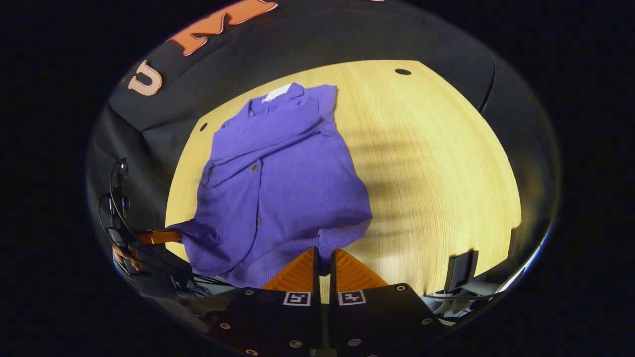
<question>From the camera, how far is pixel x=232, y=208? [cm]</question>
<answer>27.4 cm</answer>
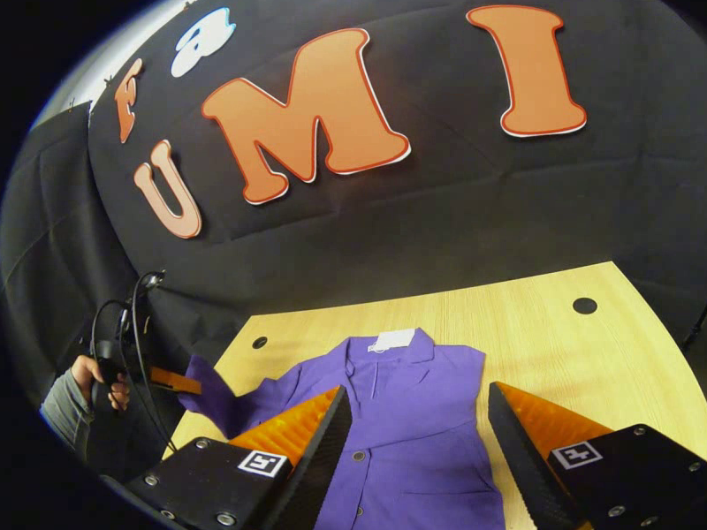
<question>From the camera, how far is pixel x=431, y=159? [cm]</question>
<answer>43.9 cm</answer>
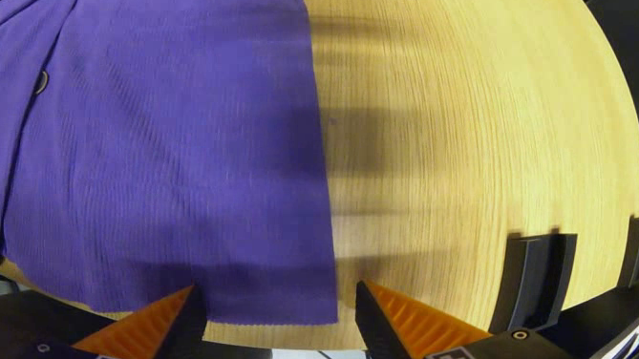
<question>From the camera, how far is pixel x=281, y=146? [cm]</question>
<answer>14.7 cm</answer>
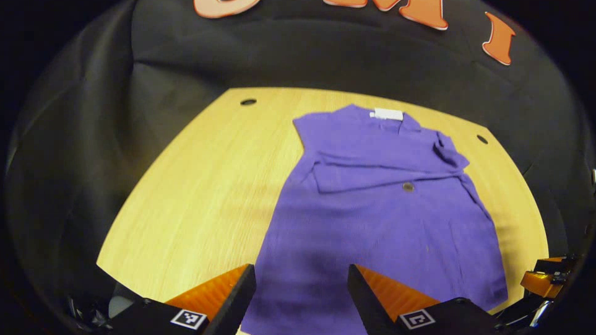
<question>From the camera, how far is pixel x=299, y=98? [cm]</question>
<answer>67.6 cm</answer>
